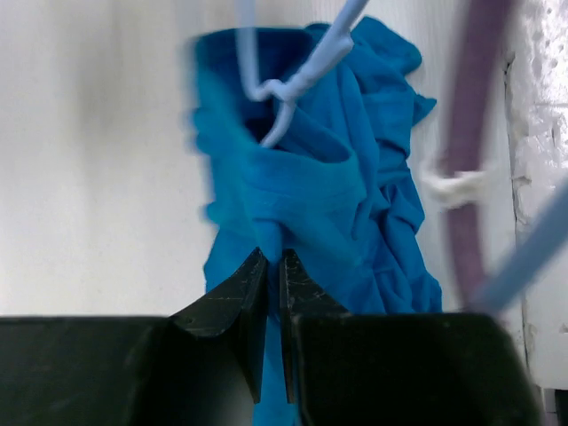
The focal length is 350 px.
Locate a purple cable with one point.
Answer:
[472,133]

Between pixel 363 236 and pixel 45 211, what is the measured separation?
0.450m

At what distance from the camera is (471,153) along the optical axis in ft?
0.943

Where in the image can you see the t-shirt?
(355,205)

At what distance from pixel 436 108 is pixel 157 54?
311 millimetres

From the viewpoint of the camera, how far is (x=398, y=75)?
0.272 m

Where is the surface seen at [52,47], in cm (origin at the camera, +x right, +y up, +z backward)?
(-31.2, 22.8, -45.9)

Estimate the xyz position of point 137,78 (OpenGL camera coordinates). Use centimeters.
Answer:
(-17.8, 16.6, -41.1)

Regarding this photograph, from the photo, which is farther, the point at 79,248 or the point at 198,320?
the point at 79,248

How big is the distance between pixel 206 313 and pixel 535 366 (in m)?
0.312

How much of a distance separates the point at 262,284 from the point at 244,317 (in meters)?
0.034

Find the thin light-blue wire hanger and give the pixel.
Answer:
(297, 78)

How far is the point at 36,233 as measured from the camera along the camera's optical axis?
1.606 ft

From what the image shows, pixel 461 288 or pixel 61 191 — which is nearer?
pixel 461 288

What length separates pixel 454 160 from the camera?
29.2 centimetres

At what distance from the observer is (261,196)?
136mm

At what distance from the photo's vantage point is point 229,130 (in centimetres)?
14.9

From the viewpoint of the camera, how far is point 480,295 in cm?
29.0

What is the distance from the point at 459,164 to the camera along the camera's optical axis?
0.955ft

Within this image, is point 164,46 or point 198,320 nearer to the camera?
point 198,320
